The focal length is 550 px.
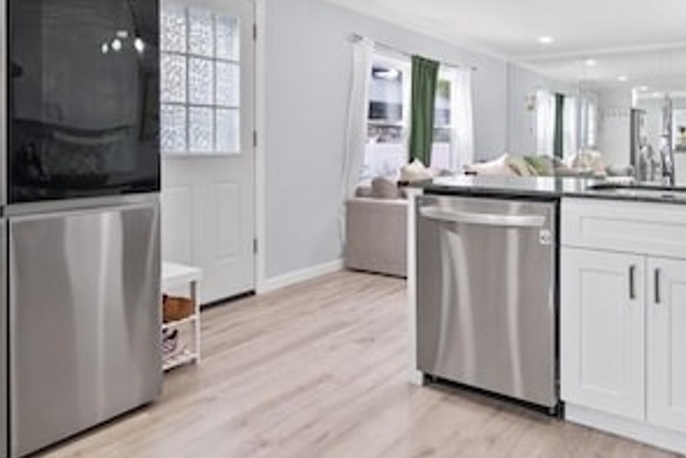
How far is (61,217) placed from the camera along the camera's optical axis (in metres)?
2.22

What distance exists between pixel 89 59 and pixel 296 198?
251 centimetres

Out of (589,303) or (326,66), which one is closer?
(589,303)

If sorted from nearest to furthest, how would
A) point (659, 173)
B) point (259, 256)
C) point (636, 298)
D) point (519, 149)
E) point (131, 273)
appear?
point (636, 298) < point (131, 273) < point (659, 173) < point (259, 256) < point (519, 149)

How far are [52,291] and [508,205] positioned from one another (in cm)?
174

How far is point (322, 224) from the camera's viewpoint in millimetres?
4870

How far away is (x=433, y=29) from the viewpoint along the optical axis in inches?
232

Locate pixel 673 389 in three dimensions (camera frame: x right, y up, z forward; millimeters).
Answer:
(1204, -569, 1946)

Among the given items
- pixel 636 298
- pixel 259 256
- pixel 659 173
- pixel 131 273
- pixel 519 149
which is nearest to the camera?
pixel 636 298

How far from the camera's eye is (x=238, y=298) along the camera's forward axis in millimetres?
4255

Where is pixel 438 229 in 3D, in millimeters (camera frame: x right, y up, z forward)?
(456, 16, 2515)

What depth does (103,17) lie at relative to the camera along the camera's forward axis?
2.21 m

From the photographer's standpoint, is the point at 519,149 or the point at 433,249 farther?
the point at 519,149

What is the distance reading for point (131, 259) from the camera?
2450 mm

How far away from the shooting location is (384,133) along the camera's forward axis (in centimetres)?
568

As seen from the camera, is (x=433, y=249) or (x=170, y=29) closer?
(x=433, y=249)

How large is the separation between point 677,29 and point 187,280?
18.4ft

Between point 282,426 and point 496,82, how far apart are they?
6.29m

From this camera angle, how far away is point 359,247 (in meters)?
4.96

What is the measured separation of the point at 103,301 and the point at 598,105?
27.4 feet

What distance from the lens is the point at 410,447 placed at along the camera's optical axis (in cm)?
221

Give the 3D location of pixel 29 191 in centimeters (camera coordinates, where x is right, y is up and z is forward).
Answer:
(-105, 16, 212)

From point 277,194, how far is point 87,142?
88.8 inches
